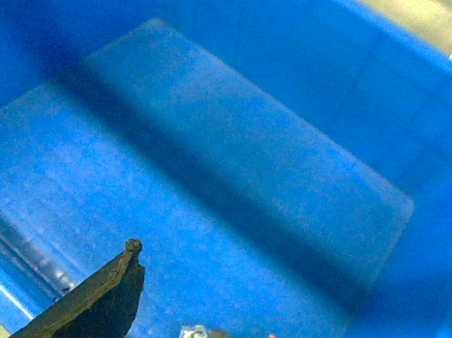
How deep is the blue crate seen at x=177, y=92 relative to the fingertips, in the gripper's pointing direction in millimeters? 354 mm.
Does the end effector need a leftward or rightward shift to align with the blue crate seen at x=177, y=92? Left.
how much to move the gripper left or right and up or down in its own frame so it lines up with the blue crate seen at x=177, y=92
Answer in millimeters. 117 mm to the left; 68 mm down.
